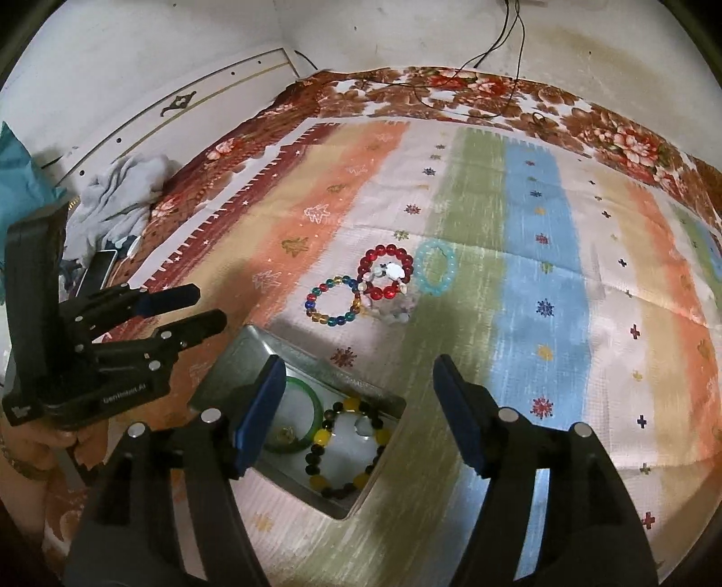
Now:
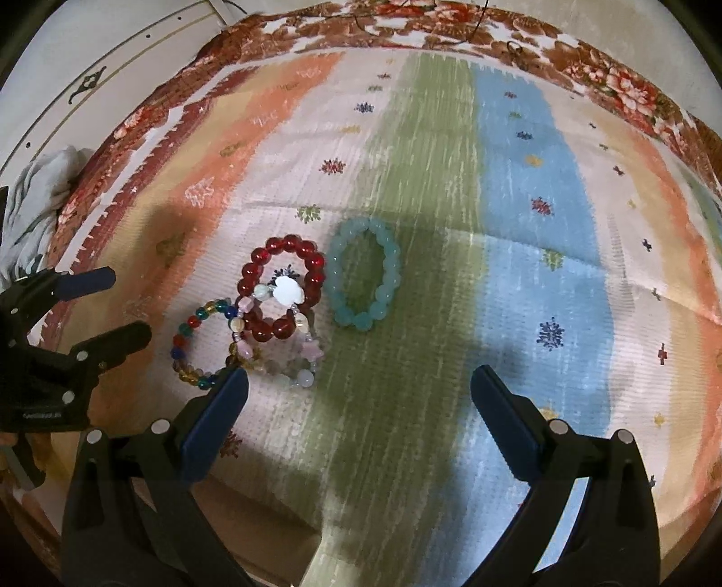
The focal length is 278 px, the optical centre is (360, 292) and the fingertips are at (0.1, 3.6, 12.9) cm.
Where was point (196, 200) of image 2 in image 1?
[314, 218]
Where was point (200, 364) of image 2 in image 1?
[327, 311]
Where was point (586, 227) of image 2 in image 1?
[573, 251]
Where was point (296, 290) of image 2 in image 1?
[401, 270]
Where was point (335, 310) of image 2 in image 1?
[420, 285]
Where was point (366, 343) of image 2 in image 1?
[438, 303]
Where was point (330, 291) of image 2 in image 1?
[417, 275]
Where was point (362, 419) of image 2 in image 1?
[436, 342]
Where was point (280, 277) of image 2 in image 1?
[389, 264]
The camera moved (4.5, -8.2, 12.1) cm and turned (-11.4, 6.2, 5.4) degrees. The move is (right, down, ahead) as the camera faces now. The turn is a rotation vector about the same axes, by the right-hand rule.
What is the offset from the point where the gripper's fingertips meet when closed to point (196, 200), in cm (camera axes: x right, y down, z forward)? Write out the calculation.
Same point in image 1: (314, 218)
Lens distortion: too large to triangulate
Depth by eye ≈ 23.4 cm
Right of the camera ≈ -16.7 cm
Down from the camera ≈ -9.3 cm
From the fingertips = (right, down, depth) − fingertips = (-16.7, -9.3, 23.4) − (0.1, 3.6, 12.9) = (-16.8, -12.9, 10.5) cm
Between the fingers? no
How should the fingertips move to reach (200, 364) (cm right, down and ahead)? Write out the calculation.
Same point in image 1: (327, 311)
Lens distortion: too large to triangulate
Depth by eye ≈ 16.5 cm
Right of the camera ≈ -11.2 cm
Down from the camera ≈ 5.0 cm
From the fingertips = (right, down, depth) − fingertips = (-11.2, 5.0, 16.5) − (0.1, 3.6, 12.9) = (-11.3, 1.4, 3.6) cm
Between the fingers? no
